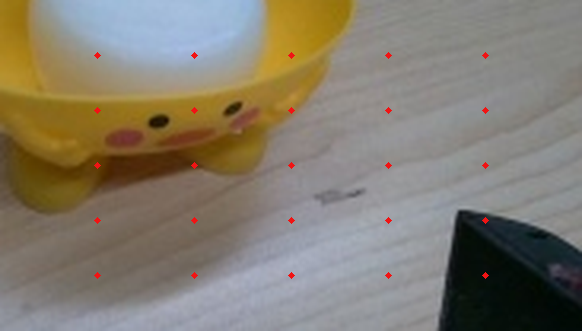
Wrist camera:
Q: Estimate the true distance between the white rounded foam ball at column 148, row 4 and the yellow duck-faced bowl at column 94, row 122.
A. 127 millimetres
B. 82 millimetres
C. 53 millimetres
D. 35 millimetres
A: D.
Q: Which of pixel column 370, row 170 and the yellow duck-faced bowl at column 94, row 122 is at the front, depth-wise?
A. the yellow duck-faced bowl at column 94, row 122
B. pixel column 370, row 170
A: A.
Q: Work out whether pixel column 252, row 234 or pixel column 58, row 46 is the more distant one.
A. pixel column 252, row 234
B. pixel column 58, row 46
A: A.
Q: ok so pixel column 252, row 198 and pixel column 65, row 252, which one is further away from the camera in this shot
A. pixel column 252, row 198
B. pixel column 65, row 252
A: A.
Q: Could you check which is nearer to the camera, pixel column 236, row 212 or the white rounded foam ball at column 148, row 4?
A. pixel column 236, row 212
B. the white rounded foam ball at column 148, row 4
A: B.
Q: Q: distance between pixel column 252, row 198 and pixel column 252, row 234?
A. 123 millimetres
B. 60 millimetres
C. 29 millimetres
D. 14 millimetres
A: D.
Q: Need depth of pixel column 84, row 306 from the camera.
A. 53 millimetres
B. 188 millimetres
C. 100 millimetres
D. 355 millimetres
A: B.
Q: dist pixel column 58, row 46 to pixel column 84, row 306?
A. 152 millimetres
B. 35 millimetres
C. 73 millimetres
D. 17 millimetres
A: C.
